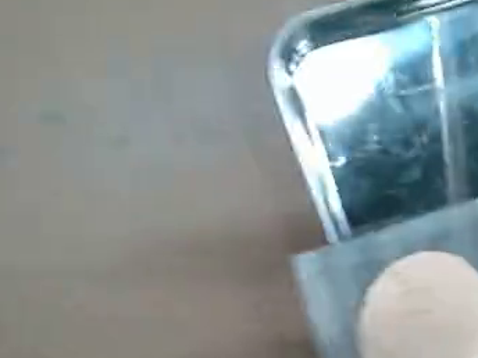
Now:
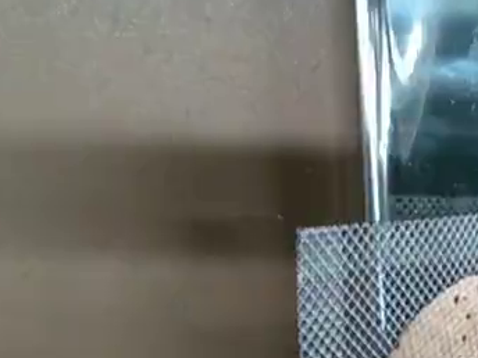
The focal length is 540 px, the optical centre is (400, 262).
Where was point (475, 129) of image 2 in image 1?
[386, 179]
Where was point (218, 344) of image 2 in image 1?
[279, 330]
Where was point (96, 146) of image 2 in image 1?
[196, 244]
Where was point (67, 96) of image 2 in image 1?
[178, 224]
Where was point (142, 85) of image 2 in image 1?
[210, 209]
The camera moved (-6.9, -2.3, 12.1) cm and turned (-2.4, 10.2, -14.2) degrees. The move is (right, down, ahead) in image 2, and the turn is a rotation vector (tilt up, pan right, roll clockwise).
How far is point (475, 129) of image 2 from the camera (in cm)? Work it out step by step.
Match in image 1: (386, 179)
Lens distortion: small
Corrected for the turn = (386, 179) rotated by (2.4, -10.2, 14.2) degrees = (313, 141)
Shift in x = 313 − 475 = -162 px
Pixels from centre = 313 − 400 = -87 px
Depth = (focal length × move right − pixels from centre × move ahead) ÷ shift = (540 × (-6.9) − (-87) × 12.1) ÷ (-162) = (-3726 − (-1052.7)) ÷ (-162) = -2673.3 ÷ (-162) = 16.5 cm
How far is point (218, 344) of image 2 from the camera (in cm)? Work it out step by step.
Match in image 1: (279, 330)
Lens distortion: small
Corrected for the turn = (279, 330) rotated by (2.4, -10.2, 14.2) degrees = (163, 265)
Shift in y = 265 − 344 = -79 px
Pixels from centre = 265 − 262 = 3 px
Depth = (focal length × move down − pixels from centre × move ahead) ÷ shift = (540 × (-2.3) − 3 × 12.1) ÷ (-79) = (-1242 − 36.3) ÷ (-79) = -1278.3 ÷ (-79) = 16.2 cm
